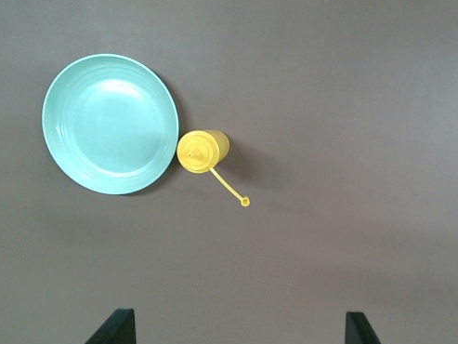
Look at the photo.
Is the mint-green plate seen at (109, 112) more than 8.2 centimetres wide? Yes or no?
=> Yes.
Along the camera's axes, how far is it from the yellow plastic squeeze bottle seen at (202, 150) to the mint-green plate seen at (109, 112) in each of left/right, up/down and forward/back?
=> 16.4 centimetres left, then 7.2 centimetres up, then 14.0 centimetres forward.
